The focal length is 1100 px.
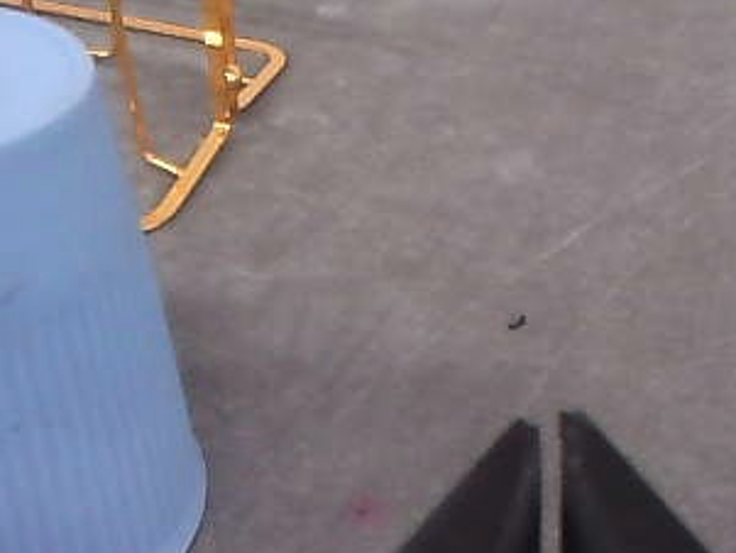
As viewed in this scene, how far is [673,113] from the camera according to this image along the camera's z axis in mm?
412

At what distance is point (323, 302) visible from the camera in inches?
12.59

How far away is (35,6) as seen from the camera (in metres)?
0.456

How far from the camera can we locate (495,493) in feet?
0.342

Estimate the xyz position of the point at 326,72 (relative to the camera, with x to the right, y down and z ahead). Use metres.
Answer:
(-0.016, -0.078, 0.427)

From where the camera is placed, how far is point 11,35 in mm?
208

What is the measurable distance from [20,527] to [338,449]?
81mm

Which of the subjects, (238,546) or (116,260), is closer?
(116,260)

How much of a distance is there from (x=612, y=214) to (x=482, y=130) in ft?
0.210

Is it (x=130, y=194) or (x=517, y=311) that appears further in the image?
(x=517, y=311)

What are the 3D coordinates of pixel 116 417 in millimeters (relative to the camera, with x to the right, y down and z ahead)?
(-46, 26, 221)

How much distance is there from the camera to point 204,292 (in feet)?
1.059

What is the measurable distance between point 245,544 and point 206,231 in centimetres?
11.7

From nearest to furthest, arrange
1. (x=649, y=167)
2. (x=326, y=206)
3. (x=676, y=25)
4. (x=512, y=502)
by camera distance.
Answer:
(x=512, y=502) → (x=326, y=206) → (x=649, y=167) → (x=676, y=25)

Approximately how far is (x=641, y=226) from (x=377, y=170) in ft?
0.298

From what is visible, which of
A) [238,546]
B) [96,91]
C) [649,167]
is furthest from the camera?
[649,167]

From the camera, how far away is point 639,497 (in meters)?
0.101

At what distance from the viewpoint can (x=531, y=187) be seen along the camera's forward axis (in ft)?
1.213

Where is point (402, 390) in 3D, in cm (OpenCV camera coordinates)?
(0.9, 3.0, 29.3)

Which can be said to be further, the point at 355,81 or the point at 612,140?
the point at 355,81

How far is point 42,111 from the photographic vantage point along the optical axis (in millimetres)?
190

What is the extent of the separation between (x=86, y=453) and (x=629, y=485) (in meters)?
0.136

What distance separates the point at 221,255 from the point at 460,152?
9.6 centimetres
